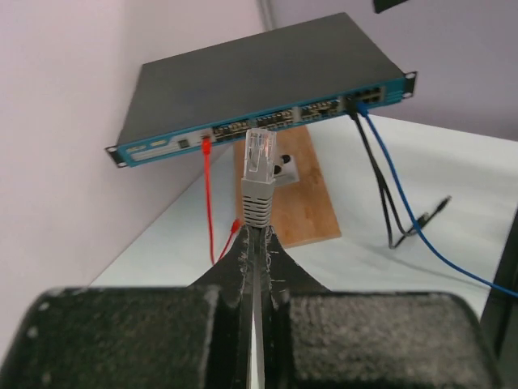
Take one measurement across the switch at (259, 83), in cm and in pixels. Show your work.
True size ≈ 43.3 cm
Endpoints: (126, 116), (384, 54)
Size in the image = √((384 − 126)² + (116 − 54)²) = 265 px
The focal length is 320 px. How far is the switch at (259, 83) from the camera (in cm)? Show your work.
Depth = focal length × true size ÷ size in the image = 320 × 43.3 ÷ 265 = 52.3 cm
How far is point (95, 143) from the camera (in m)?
0.652
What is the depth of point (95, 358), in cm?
3.1
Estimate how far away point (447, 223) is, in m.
0.615
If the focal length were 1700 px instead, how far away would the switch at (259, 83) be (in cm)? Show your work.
Depth = focal length × true size ÷ size in the image = 1700 × 43.3 ÷ 265 = 277.8 cm
